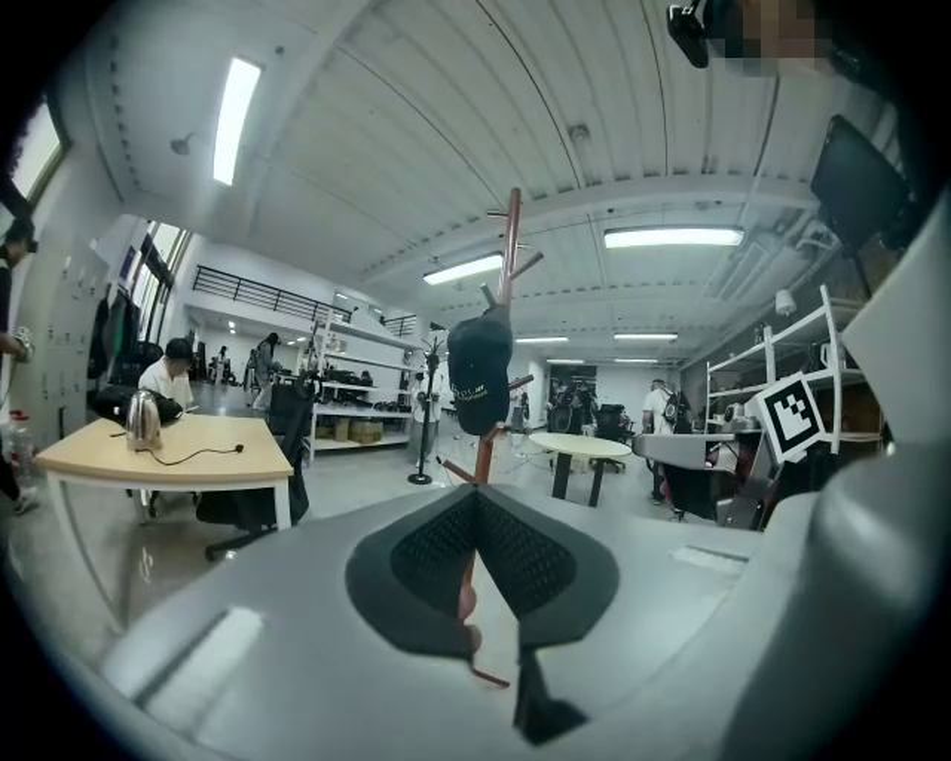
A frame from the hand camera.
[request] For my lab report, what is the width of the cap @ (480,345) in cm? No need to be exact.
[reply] ~11 centimetres.
